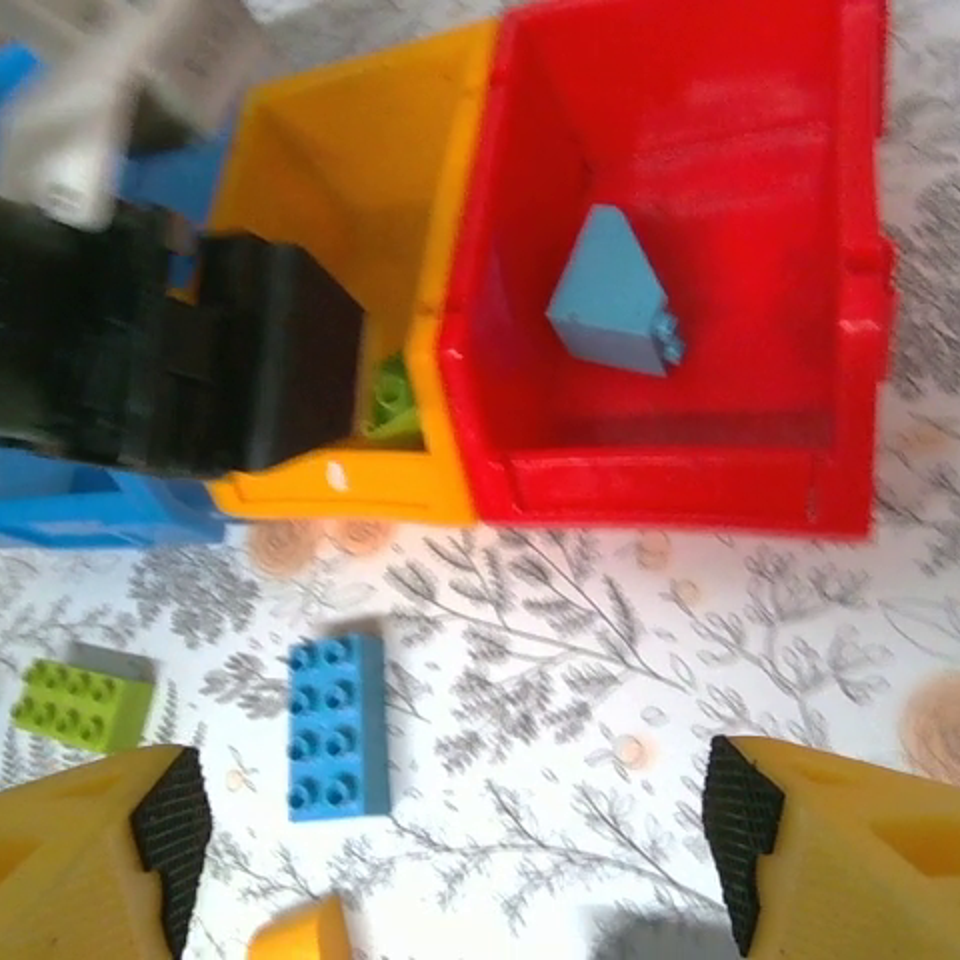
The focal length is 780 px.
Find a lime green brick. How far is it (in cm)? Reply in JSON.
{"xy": [83, 709], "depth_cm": 33.7}
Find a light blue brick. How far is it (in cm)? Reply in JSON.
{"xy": [341, 781], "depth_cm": 26.7}
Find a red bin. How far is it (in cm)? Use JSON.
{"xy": [723, 119], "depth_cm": 29.5}
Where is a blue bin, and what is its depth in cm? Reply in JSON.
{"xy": [153, 511], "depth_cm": 30.1}
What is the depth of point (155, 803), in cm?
7.9
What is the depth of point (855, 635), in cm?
23.2
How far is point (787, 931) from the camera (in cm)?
7.4
